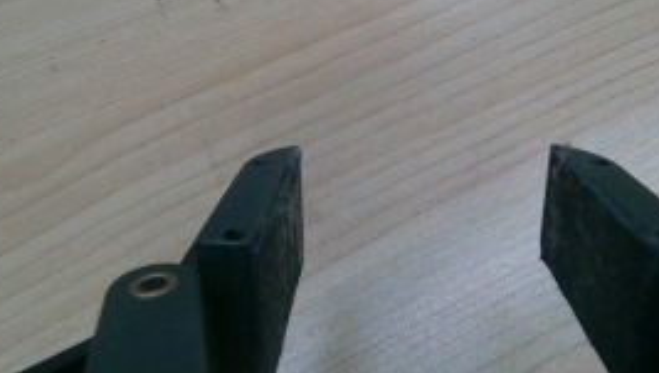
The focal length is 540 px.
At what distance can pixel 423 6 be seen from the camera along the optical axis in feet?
0.61

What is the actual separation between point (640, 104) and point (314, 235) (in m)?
0.11

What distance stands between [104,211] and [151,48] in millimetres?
64

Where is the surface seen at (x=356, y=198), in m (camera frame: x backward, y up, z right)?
(-0.155, -0.003, 0.008)

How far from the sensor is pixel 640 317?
2.76 inches

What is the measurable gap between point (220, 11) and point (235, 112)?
48 millimetres

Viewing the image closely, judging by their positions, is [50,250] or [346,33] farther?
[346,33]

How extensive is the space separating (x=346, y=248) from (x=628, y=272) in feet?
0.28

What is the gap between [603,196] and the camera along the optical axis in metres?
0.08

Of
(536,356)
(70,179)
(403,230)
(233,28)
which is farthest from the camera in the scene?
(233,28)

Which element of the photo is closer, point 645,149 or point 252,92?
point 645,149

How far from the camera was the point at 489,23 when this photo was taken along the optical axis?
0.586 ft

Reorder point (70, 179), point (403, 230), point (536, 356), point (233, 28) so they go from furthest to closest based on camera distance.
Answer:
point (233, 28) → point (70, 179) → point (403, 230) → point (536, 356)

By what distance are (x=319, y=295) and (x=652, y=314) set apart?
0.288 feet

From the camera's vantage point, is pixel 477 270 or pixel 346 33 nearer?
pixel 477 270

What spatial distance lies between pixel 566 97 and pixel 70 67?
170 millimetres

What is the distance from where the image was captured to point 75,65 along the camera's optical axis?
0.641ft

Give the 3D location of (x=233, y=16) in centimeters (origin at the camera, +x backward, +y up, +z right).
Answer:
(-19.6, 6.3, -3.5)

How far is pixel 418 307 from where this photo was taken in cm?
13.8

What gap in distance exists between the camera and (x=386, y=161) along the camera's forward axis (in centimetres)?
15.9

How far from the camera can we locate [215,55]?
188 millimetres

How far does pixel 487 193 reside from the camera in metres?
0.15

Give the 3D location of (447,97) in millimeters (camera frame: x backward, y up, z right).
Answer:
(-167, 28, 38)
